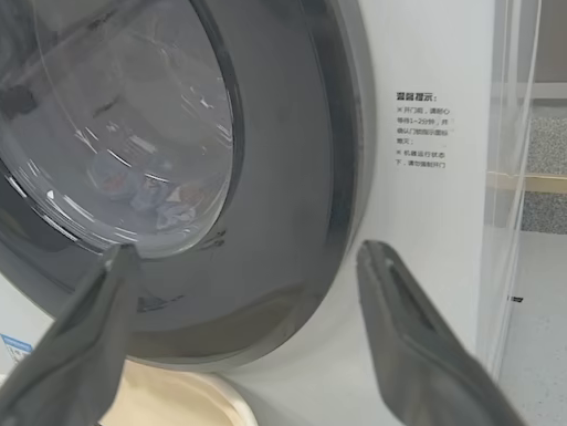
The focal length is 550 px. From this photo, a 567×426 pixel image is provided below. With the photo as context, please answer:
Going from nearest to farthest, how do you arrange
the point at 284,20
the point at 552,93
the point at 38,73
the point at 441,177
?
the point at 284,20, the point at 441,177, the point at 38,73, the point at 552,93

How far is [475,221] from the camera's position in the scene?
34.2 centimetres

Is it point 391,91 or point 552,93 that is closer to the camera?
point 391,91

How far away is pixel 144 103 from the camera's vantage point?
18.53 inches

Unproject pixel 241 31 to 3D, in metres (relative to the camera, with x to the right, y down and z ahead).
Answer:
(-0.025, -0.106, 0.312)

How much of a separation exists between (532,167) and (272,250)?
75.4cm

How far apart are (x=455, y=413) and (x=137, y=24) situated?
407mm

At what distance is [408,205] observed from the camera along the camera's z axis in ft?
1.163

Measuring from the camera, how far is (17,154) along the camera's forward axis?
53.2 cm

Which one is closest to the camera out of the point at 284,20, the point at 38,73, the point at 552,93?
the point at 284,20

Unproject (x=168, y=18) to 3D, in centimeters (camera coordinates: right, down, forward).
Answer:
(-8.6, -14.4, 39.0)

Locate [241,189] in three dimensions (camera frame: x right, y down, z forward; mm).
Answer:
(-30, -16, 375)

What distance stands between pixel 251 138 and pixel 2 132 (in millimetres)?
316

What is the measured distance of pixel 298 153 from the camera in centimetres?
32.7

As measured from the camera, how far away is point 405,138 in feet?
1.090

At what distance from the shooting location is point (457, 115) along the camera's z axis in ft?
1.028

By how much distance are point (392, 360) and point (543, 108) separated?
3.967 feet

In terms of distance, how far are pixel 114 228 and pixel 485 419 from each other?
1.638ft

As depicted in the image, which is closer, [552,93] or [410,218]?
[410,218]

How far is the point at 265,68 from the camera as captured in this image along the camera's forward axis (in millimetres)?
314

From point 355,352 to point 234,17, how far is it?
0.888 feet

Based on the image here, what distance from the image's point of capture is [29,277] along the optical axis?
52.0cm
